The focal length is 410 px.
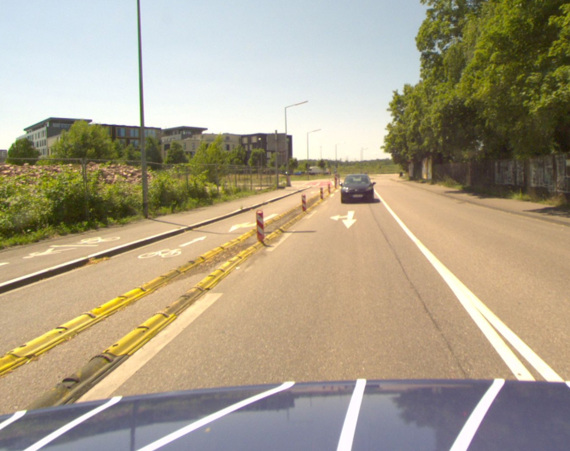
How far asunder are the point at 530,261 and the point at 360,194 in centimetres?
1294

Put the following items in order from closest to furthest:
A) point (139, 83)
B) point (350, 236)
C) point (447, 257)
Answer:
point (447, 257), point (350, 236), point (139, 83)

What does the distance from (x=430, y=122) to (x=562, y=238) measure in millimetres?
16677

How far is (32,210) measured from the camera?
37.2 feet

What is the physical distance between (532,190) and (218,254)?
14.9m

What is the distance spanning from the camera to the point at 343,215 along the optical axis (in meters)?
15.7

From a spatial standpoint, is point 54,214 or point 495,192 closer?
point 54,214

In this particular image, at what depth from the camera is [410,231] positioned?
1104 cm

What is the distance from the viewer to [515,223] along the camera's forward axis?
464 inches

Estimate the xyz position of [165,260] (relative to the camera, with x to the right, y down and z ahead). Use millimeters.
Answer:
(-2293, 657, 9122)

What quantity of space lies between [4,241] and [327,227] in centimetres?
776

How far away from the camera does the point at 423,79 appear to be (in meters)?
23.7

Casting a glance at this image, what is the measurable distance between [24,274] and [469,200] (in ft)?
57.1

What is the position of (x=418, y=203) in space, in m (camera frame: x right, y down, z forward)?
(6.64, -1.01, 19.17)

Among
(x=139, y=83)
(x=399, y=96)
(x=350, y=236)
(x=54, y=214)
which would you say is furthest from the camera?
(x=399, y=96)

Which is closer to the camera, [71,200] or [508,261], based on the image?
[508,261]

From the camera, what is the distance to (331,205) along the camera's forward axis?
67.5 ft

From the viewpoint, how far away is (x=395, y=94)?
5055 centimetres

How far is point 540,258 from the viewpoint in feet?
23.8

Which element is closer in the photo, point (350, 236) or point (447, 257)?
point (447, 257)

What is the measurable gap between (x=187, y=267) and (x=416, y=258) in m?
4.33

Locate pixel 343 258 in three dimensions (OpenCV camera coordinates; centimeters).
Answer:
(122, 64, 800)

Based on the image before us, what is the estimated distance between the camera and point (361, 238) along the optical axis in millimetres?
10211
